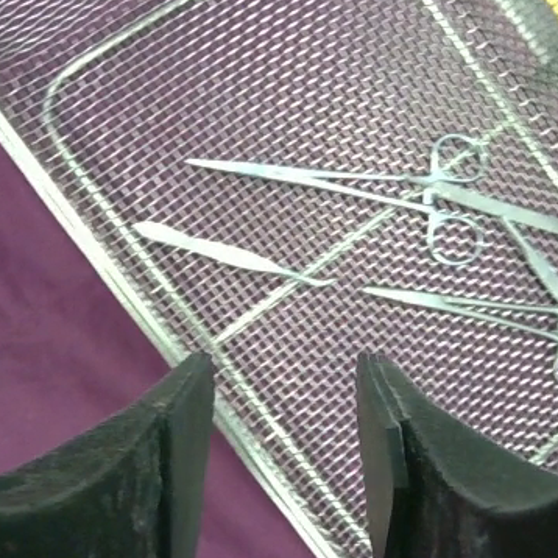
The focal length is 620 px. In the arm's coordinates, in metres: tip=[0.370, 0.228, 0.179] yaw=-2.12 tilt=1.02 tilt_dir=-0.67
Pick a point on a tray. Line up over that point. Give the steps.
Tray: at (139, 42)
Going straight down, the gripper lands at: (230, 365)
Gap right in the image: about -0.048 m
Gap up in the image: about 0.161 m
Image right, in the arm's axes = (cos(yaw), sin(yaw)) = (cos(-2.12), sin(-2.12)) = (-0.522, -0.853)
Image up, in the arm's axes = (-sin(yaw), cos(yaw)) = (0.853, -0.522)
Move = gap right * image right + gap up * image up = -0.048 * (-0.522, -0.853) + 0.161 * (0.853, -0.522) = (0.162, -0.043) m
New position = tip + move = (0.370, 0.228) + (0.162, -0.043) = (0.532, 0.185) m
Distance to move = sqrt(0.162^2 + (-0.043)^2) = 0.168 m
Already lined up (within 0.02 m)? 0.168 >= 0.02, so no
